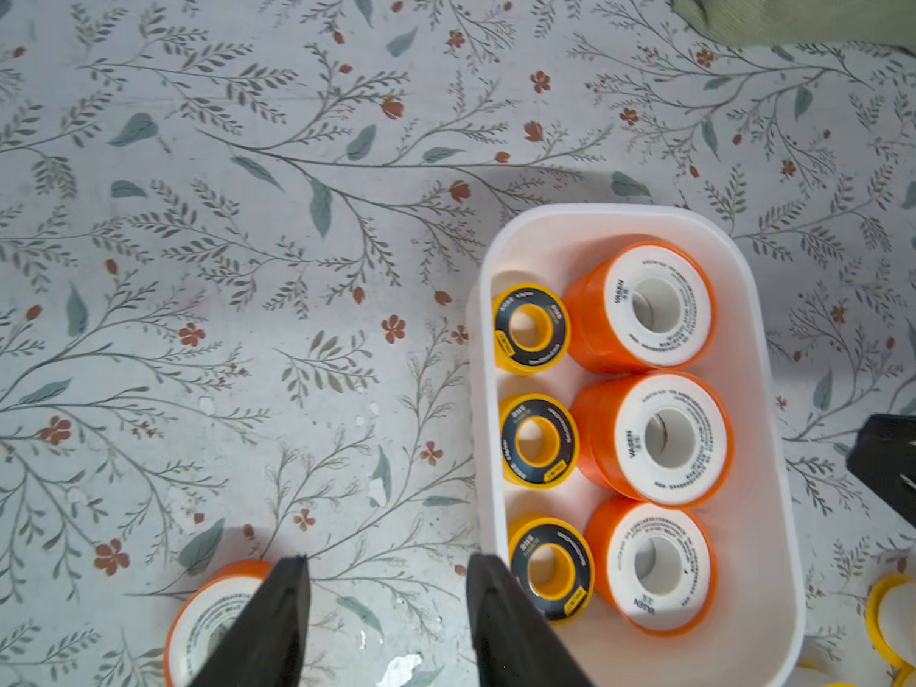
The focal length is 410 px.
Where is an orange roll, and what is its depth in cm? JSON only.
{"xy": [640, 306], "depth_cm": 25.1}
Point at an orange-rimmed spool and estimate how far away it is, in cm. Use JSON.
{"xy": [218, 602], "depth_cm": 21.7}
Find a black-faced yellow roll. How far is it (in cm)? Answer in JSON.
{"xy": [551, 561], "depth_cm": 25.0}
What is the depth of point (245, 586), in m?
0.22
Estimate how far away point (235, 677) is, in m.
0.06
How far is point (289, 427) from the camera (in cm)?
25.4
